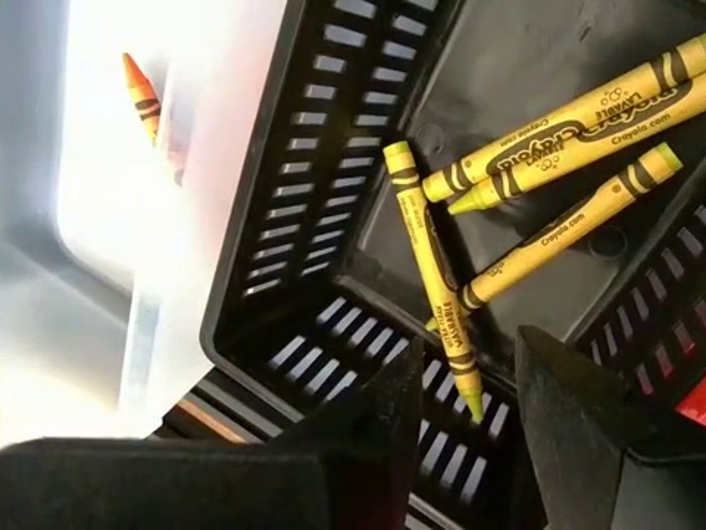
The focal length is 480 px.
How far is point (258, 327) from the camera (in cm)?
14.9
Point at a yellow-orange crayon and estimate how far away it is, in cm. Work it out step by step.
Location: (399, 156)
Edges: (394, 143), (481, 418)
Apparent size = sqrt((481 - 394)^2 + (418 - 143)^2) = 288 px
Real size: about 9.1 cm
Depth = focal length * real size / apparent size = 480 * 9.1 / 288 = 15.2 cm
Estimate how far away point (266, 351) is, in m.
0.147
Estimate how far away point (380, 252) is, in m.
0.169
